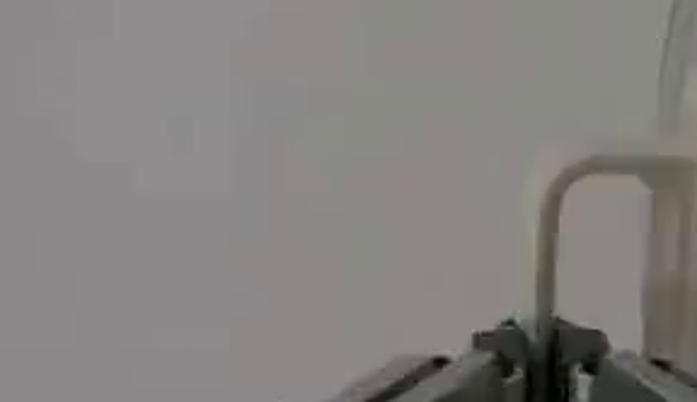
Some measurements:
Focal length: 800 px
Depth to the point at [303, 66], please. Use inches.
around 23.6 in
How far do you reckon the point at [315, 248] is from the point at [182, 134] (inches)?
around 5.2 in
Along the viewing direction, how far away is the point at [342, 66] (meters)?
around 0.597 m
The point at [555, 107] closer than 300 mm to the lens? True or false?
false
